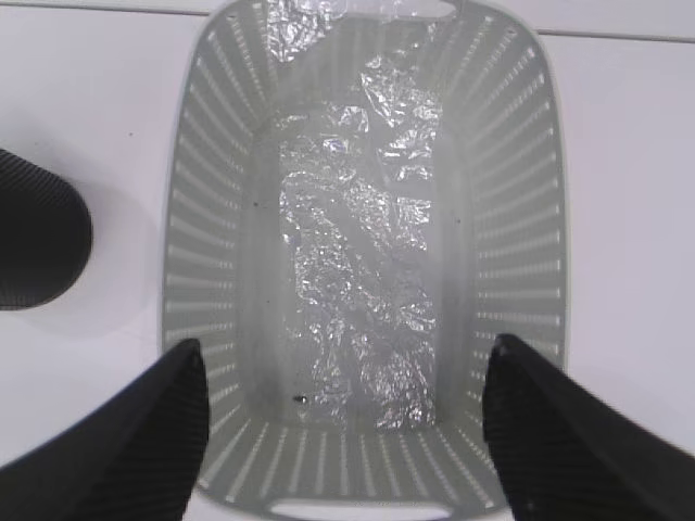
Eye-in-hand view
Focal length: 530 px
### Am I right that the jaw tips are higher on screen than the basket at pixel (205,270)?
no

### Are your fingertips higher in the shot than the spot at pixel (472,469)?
yes

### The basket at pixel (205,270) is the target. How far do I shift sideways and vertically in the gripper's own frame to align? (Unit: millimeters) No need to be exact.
63 millimeters to the left, then 44 millimeters down

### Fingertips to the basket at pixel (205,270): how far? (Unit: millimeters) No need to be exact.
148 millimeters

